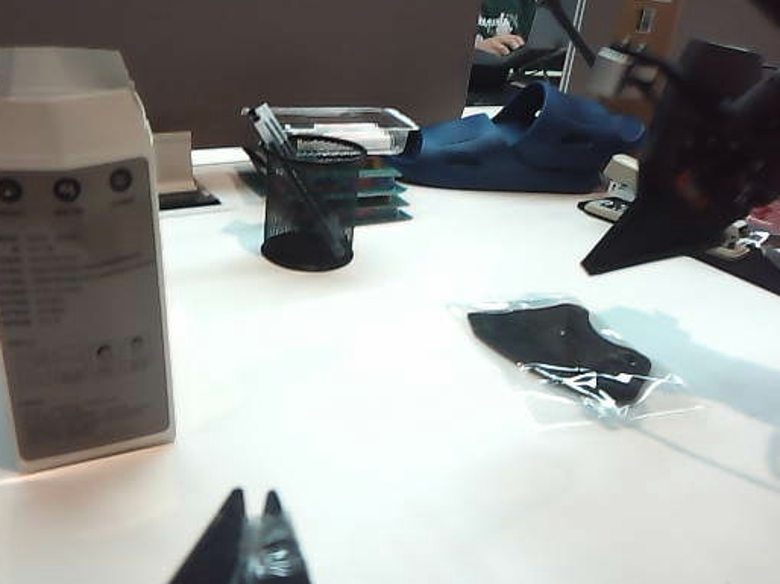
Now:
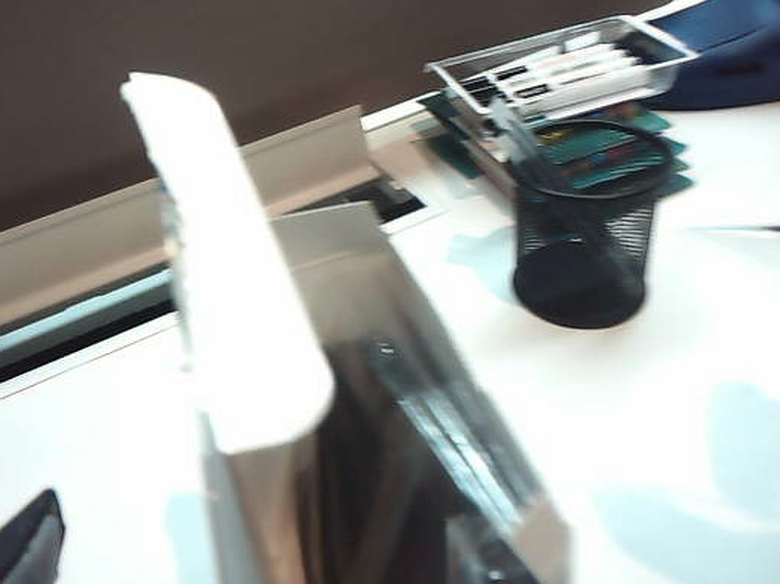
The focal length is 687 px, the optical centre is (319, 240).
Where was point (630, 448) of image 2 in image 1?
[298, 321]
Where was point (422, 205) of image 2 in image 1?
[218, 203]
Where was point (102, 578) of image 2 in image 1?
out of view
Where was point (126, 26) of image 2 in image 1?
[16, 22]
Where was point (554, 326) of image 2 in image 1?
[278, 268]
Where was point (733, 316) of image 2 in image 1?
[400, 276]
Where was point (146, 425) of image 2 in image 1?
out of view
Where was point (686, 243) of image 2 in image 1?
[390, 243]
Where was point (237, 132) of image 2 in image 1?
hidden
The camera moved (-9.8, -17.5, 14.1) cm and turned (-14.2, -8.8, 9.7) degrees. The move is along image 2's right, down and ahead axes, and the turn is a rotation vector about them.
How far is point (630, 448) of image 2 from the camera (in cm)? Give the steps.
Match in image 1: (298, 321)
Lens distortion: small
Corrected for the turn = (298, 321) rotated by (14.2, 8.8, -9.7) degrees = (404, 144)
Shift in y = 144 - 448 = -304 px
Pixels from centre = 144 - 240 = -96 px
Depth = (focal length × move down - pixels from centre × move ahead) / shift = (687 × (-17.5) - (-96) × 14.1) / (-304) = (-12022.5 - (-1353.6)) / (-304) = -10668.9 / (-304) = 35.1 cm
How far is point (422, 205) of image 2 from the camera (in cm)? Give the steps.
Match in image 1: (218, 203)
Lens distortion: small
Corrected for the turn = (218, 203) rotated by (14.2, 8.8, -9.7) degrees = (303, 38)
Shift in y = 38 - 205 = -167 px
Pixels from centre = 38 - 240 = -202 px
Depth = (focal length × move down - pixels from centre × move ahead) / shift = (687 × (-17.5) - (-202) × 14.1) / (-167) = (-12022.5 - (-2848.2)) / (-167) = -9174.3 / (-167) = 54.9 cm
